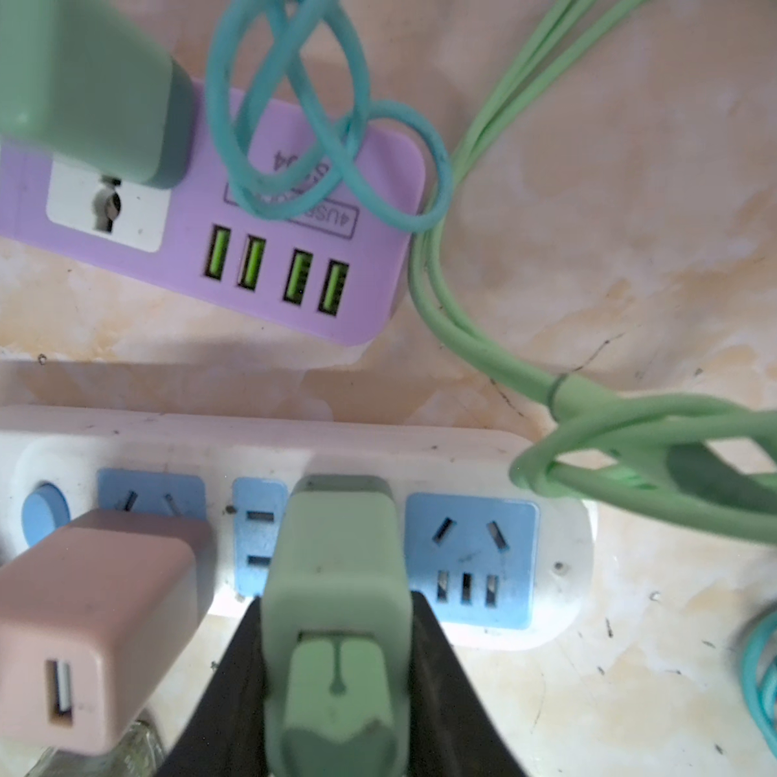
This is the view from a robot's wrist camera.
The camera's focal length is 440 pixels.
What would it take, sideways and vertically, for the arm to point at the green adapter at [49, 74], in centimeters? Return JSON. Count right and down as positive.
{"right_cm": -4.2, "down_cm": -9.5}
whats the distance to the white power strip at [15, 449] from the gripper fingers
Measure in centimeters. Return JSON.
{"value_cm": 10.6}
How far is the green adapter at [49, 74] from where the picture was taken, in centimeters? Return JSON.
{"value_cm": 6.6}
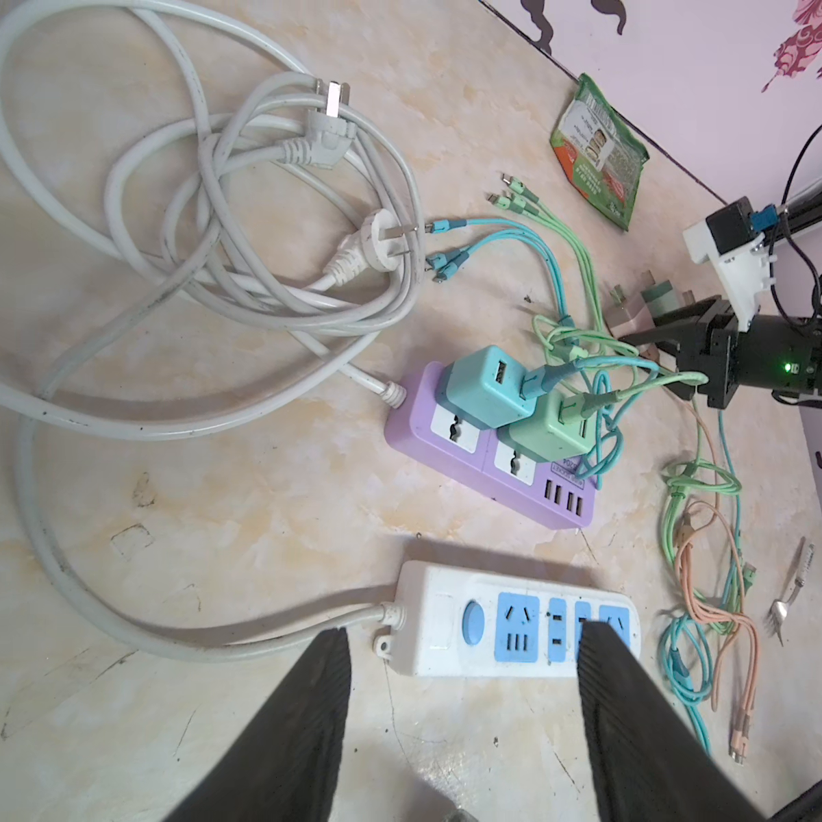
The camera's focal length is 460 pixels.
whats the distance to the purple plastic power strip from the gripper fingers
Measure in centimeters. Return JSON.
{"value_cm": 23.2}
